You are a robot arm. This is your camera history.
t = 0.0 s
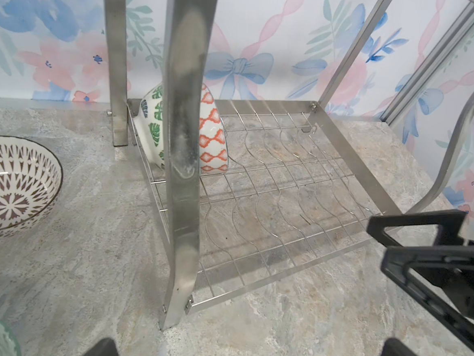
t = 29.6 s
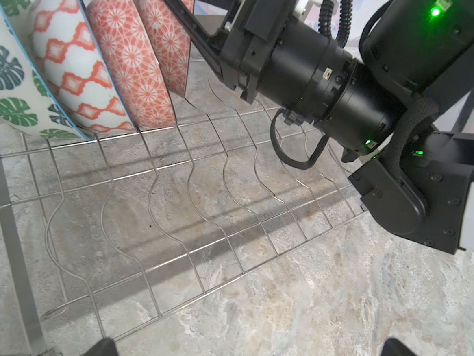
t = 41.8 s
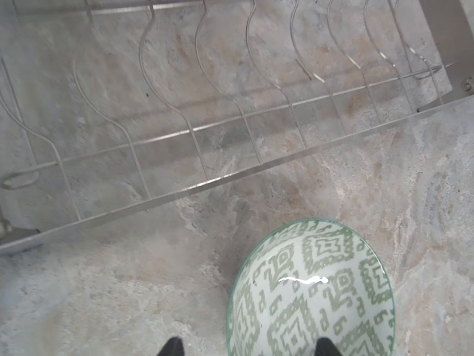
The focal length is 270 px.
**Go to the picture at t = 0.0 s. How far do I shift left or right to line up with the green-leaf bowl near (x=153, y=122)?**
10.7 cm to the left

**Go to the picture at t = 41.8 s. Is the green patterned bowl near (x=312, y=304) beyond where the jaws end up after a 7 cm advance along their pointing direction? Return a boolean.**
True

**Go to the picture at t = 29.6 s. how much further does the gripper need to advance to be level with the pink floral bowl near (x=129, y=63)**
16.4 cm

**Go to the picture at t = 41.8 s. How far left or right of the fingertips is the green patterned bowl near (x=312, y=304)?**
5.0 cm to the right

